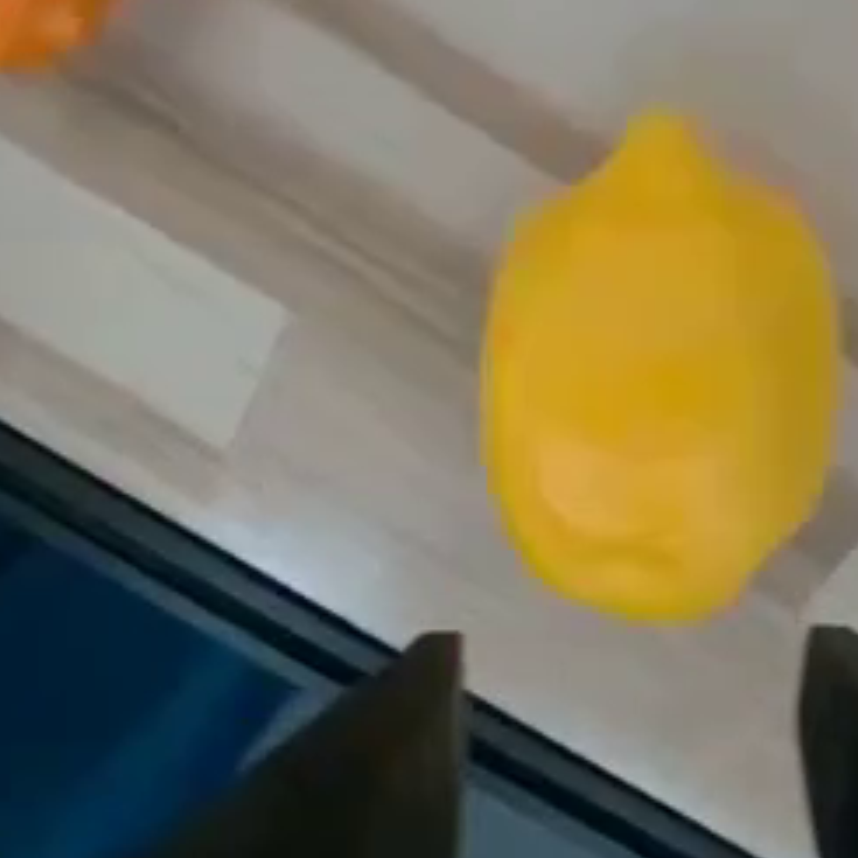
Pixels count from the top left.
- Quick check: the yellow lemon wider than 3 cm? Reply YES or NO.
= YES
- What does the yellow lemon measure lengthwise, in cm?
= 6
- What's the depth to the yellow lemon, in cm?
= 13
